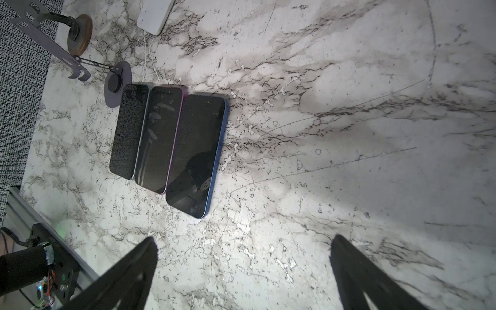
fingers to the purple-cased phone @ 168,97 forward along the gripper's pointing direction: 19.9 cm
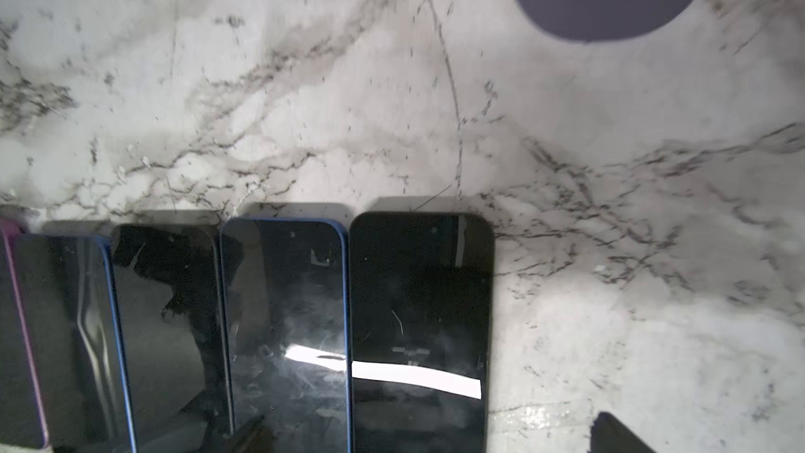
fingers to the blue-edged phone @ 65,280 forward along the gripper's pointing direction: 10.3 cm
